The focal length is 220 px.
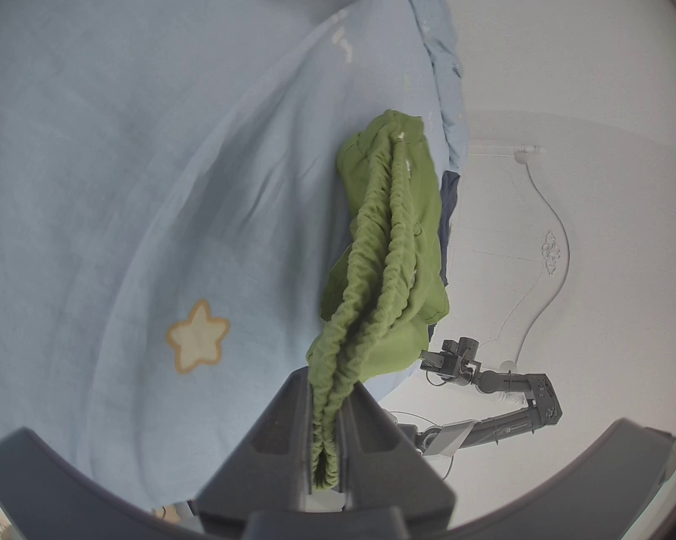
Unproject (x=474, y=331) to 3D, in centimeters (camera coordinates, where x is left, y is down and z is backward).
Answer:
(-63.2, 28.7, -90.0)

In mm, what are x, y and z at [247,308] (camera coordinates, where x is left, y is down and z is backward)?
(51, 22, -117)

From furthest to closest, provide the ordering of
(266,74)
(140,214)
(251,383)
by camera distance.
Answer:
(251,383)
(266,74)
(140,214)

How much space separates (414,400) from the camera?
2.977ft

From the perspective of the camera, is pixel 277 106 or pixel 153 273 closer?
pixel 153 273

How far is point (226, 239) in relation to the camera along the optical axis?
0.097m

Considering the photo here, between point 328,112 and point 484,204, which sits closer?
point 328,112

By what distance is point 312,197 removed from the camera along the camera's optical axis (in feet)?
0.480

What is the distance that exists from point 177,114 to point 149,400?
128 mm

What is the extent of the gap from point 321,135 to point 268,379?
179 millimetres

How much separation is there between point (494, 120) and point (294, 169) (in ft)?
6.449

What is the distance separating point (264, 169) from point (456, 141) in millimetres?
930

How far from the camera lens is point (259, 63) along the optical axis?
0.272ft

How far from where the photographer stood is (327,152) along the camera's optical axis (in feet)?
0.490

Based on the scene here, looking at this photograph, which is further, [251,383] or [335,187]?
[335,187]

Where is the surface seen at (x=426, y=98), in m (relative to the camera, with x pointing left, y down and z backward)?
(-0.211, -0.393, -0.397)

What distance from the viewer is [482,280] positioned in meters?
0.948

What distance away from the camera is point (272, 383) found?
0.144 m

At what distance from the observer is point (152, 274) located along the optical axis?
2.74 inches

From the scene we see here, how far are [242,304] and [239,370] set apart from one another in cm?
4.3

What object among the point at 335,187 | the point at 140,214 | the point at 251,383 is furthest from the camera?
the point at 335,187

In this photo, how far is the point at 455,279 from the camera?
3.327 feet

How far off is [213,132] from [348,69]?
150 millimetres
